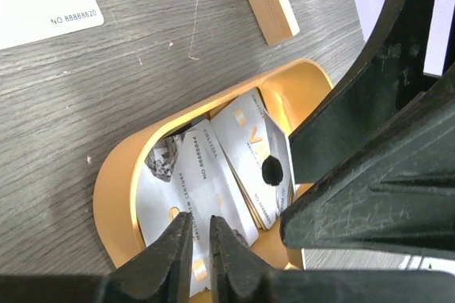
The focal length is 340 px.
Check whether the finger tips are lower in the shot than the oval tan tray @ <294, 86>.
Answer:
Yes.
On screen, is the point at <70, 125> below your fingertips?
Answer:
No.
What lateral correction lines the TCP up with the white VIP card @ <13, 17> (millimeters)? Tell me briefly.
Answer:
Around 78 millimetres to the left.
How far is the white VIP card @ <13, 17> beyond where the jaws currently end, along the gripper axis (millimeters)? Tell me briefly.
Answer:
Looks like 62 millimetres.
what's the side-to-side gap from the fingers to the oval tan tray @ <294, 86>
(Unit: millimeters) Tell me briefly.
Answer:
Probably 68 millimetres to the right.
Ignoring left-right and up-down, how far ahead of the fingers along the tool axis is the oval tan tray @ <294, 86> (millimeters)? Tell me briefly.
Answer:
About 131 millimetres, forward only.
